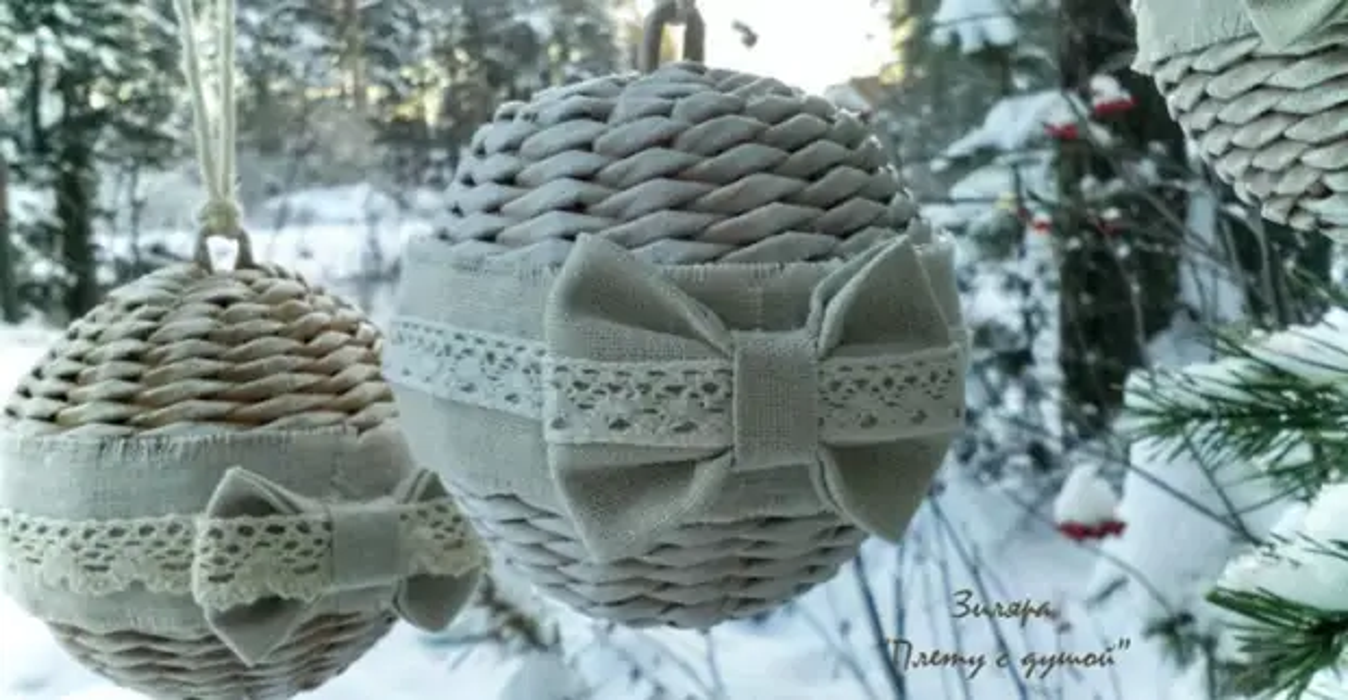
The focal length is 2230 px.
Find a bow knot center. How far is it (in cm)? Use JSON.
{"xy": [775, 398], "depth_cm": 38.6}
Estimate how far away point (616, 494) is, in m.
0.395
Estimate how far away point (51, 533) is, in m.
0.461
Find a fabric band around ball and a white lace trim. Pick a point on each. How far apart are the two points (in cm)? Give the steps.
Fabric band around ball: pixel (707, 388), depth ≈ 38.8 cm
White lace trim: pixel (664, 388), depth ≈ 38.9 cm
Difference in the image plane ≈ 0.8 cm
Depth difference = 38.9 - 38.8 = 0.1 cm
Total distance = √(difference in the image plane² + depth difference²) = √(0.8² + 0.1²) = 0.8 cm
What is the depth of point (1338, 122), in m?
0.342
